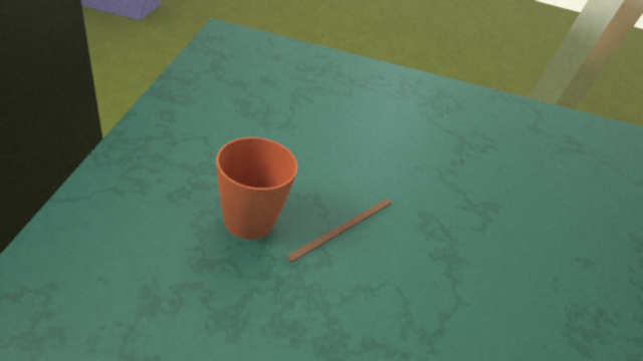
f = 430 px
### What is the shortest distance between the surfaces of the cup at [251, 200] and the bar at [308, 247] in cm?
about 3.7 centimeters

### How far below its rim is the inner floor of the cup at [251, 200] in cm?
about 8.9 centimeters

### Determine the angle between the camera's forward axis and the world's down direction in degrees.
about 50 deg

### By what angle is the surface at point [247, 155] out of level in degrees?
about 83 deg

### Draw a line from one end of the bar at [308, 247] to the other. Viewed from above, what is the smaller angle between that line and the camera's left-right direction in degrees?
about 43 deg

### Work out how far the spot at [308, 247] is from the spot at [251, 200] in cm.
about 10.3 centimeters

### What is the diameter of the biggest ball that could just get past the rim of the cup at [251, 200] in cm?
about 8.1 centimeters

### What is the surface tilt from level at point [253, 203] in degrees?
about 83 deg

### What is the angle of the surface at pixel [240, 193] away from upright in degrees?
about 5 deg

